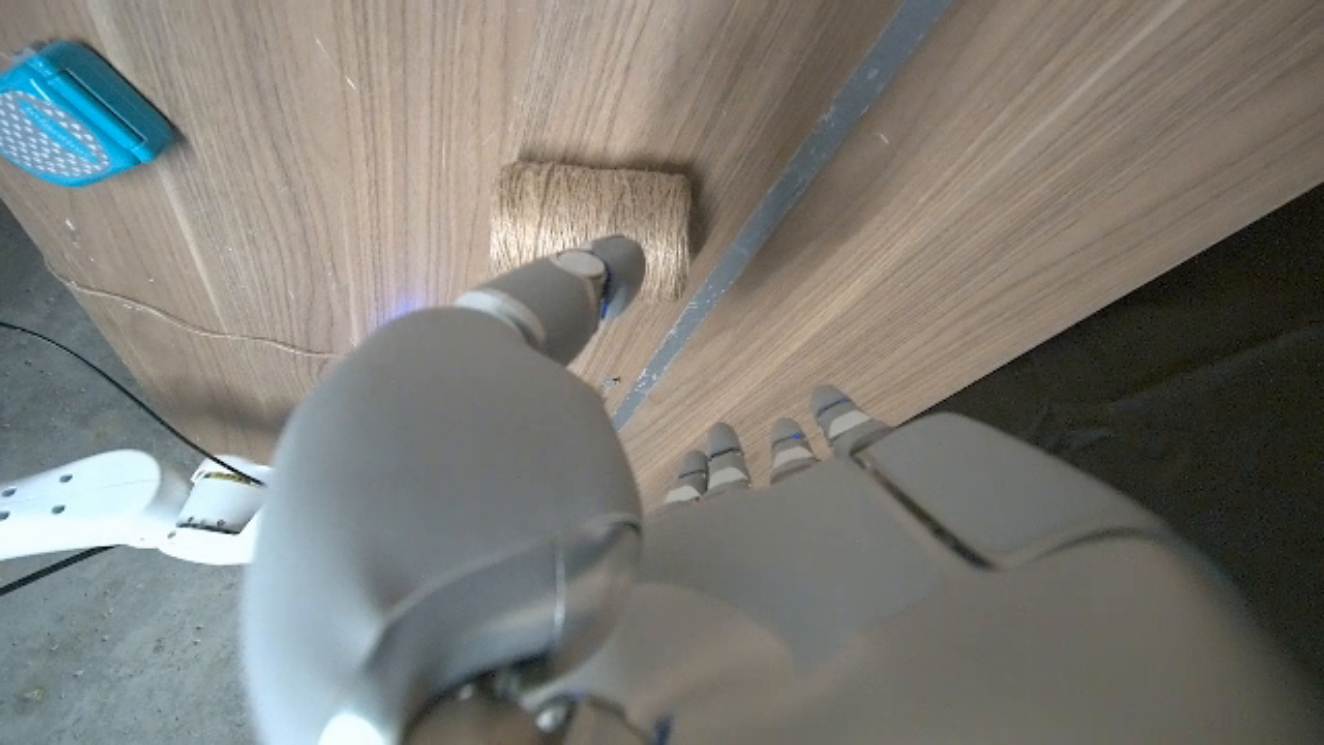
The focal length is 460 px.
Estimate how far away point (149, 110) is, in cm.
26.0
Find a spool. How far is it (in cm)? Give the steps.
Location: (563, 205)
Edge pixels: (490, 223), (688, 239)
Span in the image = √((688 - 490)² + (239 - 223)²) = 199 px
Physical span ≈ 10.5 cm
Depth = focal length · physical span / span in the image = 460 · 10.5 / 199 = 24.3 cm
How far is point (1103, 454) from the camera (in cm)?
31.5
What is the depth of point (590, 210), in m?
0.242
